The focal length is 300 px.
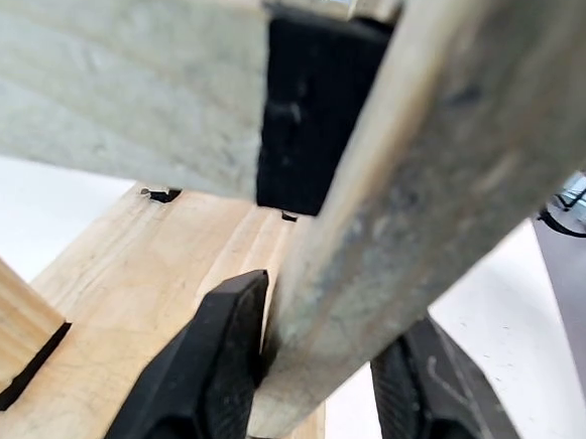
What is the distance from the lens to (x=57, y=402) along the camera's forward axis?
0.393ft

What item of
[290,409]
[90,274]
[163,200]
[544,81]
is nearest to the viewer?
[544,81]

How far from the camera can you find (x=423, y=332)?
0.061 m

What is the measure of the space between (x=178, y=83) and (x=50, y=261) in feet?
0.668

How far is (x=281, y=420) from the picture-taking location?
0.336ft

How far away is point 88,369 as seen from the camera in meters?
0.133

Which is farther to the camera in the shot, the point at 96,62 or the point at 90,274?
the point at 90,274

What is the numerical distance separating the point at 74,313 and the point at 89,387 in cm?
4.2

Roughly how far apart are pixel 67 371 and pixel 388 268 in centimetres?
14.8

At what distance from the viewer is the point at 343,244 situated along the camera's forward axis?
0.049m

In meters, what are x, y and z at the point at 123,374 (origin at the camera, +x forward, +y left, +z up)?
(0.136, 0.077, -0.071)

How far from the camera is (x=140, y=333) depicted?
15.5cm

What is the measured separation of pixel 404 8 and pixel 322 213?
3.0 cm

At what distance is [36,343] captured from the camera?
0.417 ft

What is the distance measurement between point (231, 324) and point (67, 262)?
176 millimetres

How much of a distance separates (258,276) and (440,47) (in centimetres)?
6.6

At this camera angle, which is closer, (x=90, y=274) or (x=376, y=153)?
(x=376, y=153)

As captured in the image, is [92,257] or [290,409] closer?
[290,409]

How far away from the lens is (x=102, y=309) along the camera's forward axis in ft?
0.527

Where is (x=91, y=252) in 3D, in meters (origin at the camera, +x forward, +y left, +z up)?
(0.196, 0.126, -0.021)

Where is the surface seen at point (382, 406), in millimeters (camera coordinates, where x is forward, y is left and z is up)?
(65, -20, -42)

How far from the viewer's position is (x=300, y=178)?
0.050m

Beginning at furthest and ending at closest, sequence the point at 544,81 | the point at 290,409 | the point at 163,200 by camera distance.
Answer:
the point at 163,200
the point at 290,409
the point at 544,81
